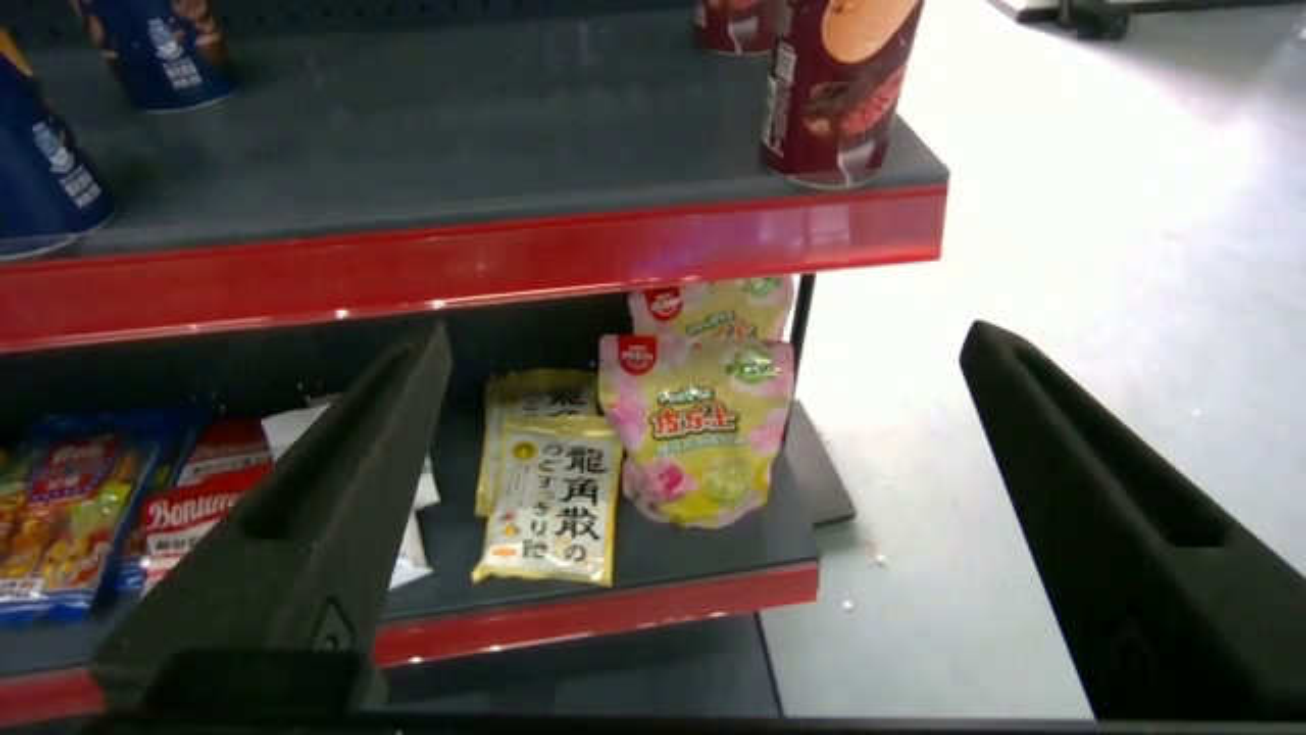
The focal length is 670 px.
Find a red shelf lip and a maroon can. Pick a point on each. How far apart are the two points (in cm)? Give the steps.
Red shelf lip: pixel (337, 276), depth: about 33.2 cm
Maroon can: pixel (845, 37), depth: about 30.3 cm
Offset in the image plane: about 26.5 cm
Depth offset = 33.2 - 30.3 = 2.9 cm
Total distance = sqrt(offset in the image plane^2 + depth offset^2) = sqrt(26.5^2 + 2.9^2) = 26.7 cm
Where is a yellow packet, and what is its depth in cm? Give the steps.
Pixel: (551, 527)
Edge pixels: (499, 496), (615, 505)
Size in the image = sqrt((615 - 499)^2 + (505 - 496)^2) = 116 px
True size: about 12.1 cm
Distance = focal length * true size / size in the image = 670 * 12.1 / 116 = 69.9 cm
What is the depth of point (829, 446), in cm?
140.7
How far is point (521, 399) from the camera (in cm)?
79.2
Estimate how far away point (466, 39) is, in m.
0.517
